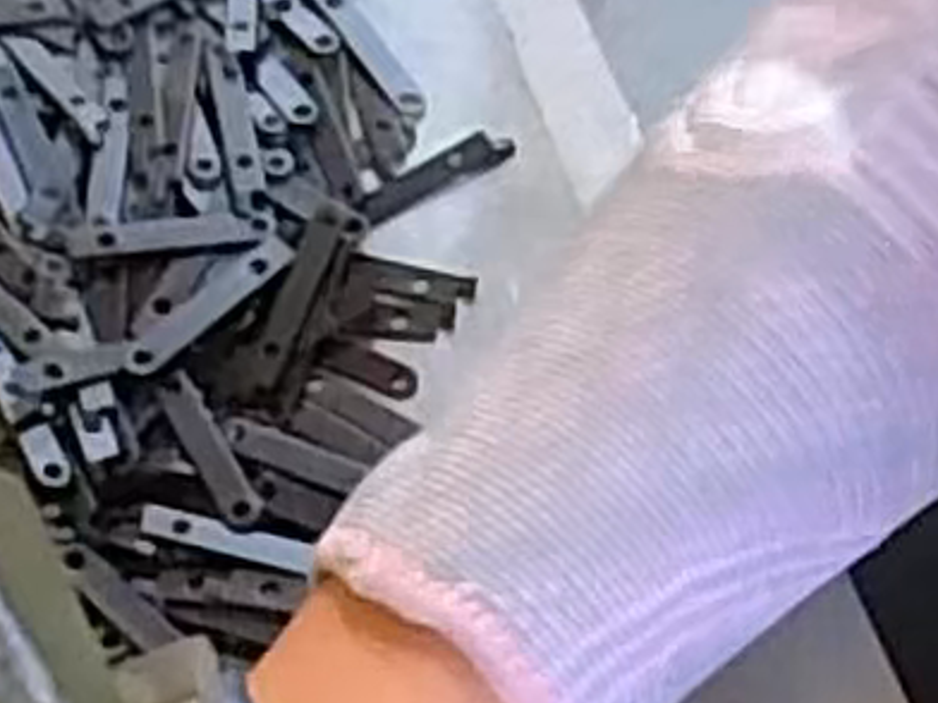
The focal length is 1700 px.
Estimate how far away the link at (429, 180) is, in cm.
42.6
